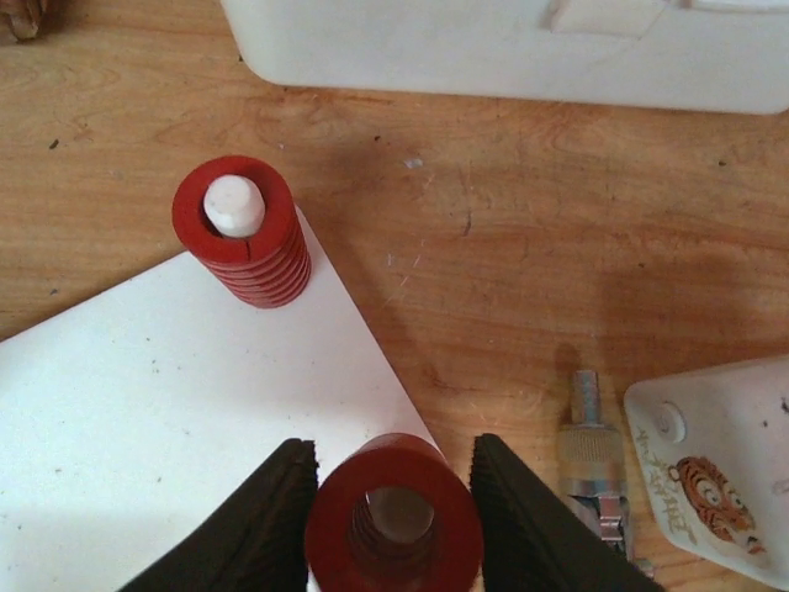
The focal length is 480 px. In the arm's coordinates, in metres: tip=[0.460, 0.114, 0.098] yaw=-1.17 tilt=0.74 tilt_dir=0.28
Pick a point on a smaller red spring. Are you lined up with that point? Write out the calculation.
Smaller red spring: pixel (264, 268)
Going straight down, the gripper lands at: (395, 458)
Gap right in the image ≈ -0.032 m
Gap up in the image ≈ 0.046 m
Image right, in the arm's axes = (cos(yaw), sin(yaw)) = (cos(-1.17), sin(-1.17)) = (0.390, -0.921)
Image up, in the arm's axes = (-sin(yaw), cos(yaw)) = (0.921, 0.390)
Move = gap right × image right + gap up × image up = -0.032 × (0.390, -0.921) + 0.046 × (0.921, 0.390) = (0.030, 0.047) m
Target = tip + move = (0.460, 0.114) + (0.030, 0.047) = (0.490, 0.161) m
Length of the move = √(0.030² + 0.047²) = 0.056 m
Lined up (within 0.02 m)? 0.056 ≥ 0.02, so no
